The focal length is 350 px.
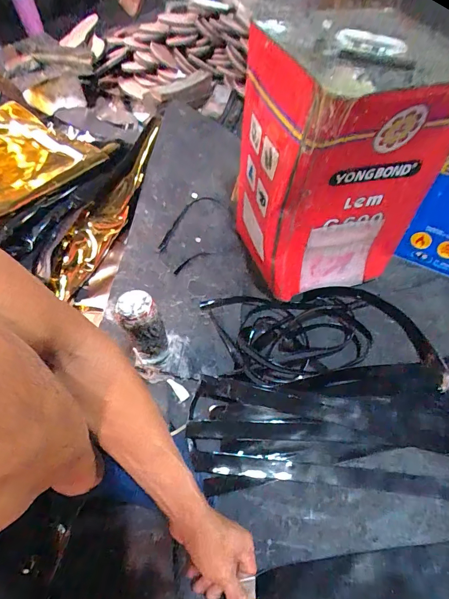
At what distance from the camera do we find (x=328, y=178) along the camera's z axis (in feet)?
1.547

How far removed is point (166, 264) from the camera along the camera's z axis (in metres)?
0.682

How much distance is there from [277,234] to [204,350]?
0.730 ft

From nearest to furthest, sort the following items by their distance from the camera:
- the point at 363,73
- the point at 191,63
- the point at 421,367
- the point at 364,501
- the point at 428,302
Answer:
the point at 363,73 < the point at 364,501 < the point at 421,367 < the point at 428,302 < the point at 191,63

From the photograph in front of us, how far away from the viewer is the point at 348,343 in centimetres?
58.1

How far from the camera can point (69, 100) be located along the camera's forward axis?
111.8 cm

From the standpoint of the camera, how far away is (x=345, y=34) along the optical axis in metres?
0.488

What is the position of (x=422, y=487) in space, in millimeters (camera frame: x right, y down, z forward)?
(275, 262, 455)

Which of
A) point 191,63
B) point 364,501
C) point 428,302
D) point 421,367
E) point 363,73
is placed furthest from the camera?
point 191,63

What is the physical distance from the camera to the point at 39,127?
0.921 metres

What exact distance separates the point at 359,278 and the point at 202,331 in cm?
31.1

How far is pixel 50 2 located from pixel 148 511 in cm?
219.6

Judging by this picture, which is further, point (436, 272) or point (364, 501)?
point (436, 272)

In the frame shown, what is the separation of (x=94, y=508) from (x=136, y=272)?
398 millimetres

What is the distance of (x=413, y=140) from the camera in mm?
454

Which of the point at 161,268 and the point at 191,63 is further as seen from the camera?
the point at 191,63

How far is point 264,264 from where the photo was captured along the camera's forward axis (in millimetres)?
589

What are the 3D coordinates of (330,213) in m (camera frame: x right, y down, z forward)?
(0.162, -0.129, 0.538)

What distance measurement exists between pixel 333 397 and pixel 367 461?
100 millimetres

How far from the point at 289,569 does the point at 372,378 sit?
0.293 meters

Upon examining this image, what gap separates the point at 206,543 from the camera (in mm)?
354

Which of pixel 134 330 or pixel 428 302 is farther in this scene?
pixel 428 302

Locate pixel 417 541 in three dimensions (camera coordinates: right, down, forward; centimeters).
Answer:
(25.1, 31.5, 42.1)
